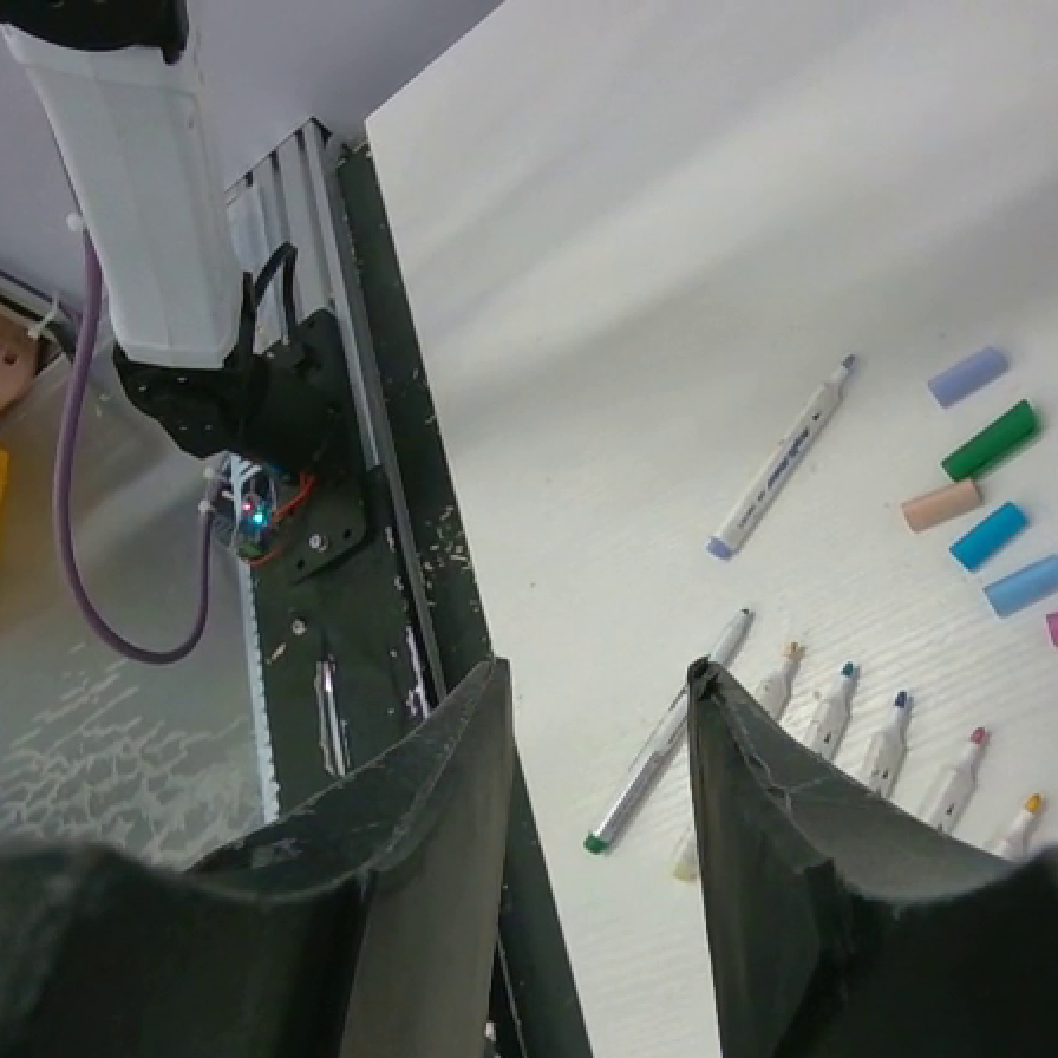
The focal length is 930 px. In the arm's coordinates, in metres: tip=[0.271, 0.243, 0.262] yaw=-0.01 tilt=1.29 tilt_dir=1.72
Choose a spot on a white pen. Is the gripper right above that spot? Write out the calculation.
White pen: pixel (804, 435)
Spot straight below the gripper: (919, 814)
Gap right in the picture ≈ -0.031 m
Gap up in the picture ≈ 0.172 m
Picture right, in the arm's axes = (cos(yaw), sin(yaw)) = (cos(-0.01), sin(-0.01)) = (1.000, -0.010)
Picture up, in the arm's axes = (-sin(yaw), cos(yaw)) = (0.010, 1.000)
Move = gap right × picture right + gap up × picture up = -0.031 × (1.000, -0.010) + 0.172 × (0.010, 1.000) = (-0.029, 0.172) m
Target = tip + move = (0.271, 0.243) + (-0.029, 0.172) = (0.242, 0.415) m
Distance to move = √((-0.029)² + 0.172²) = 0.174 m
Lined up (within 0.02 m)? 0.174 ≥ 0.02, so no
